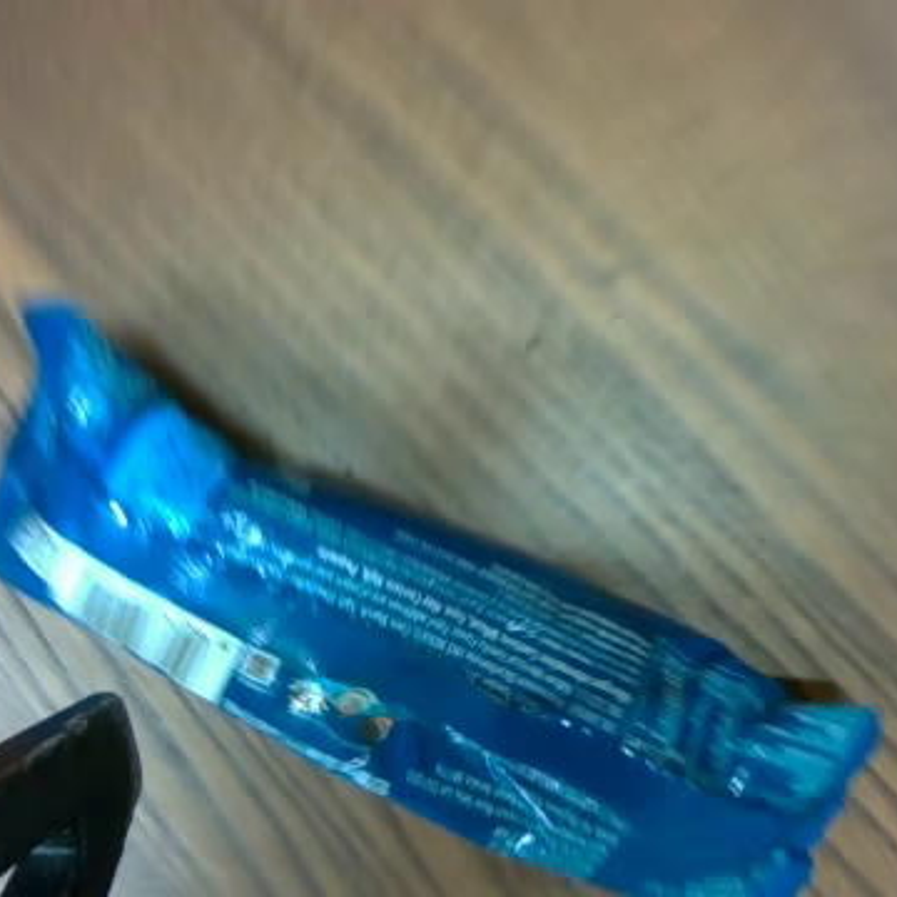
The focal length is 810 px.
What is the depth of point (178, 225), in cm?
18.0
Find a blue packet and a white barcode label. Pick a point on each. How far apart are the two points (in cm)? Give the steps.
Blue packet: at (507, 698), depth ~ 15.7 cm
White barcode label: at (195, 651), depth ~ 15.2 cm
Offset across the image ~ 6.0 cm
Depth offset = 15.7 - 15.2 = 0.5 cm
Total distance = sqrt(offset across the image**2 + depth offset**2) = sqrt(6.0**2 + 0.5**2) = 6.0 cm
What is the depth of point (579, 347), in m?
0.187
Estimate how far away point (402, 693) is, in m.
0.155
